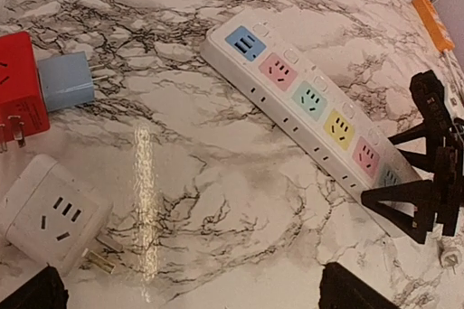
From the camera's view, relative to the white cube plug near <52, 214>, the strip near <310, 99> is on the right.
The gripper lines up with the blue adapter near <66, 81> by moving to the left.
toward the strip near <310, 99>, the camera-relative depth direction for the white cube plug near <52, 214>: farther
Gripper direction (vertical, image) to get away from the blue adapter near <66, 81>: down.
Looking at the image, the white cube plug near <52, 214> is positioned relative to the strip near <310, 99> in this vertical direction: down.
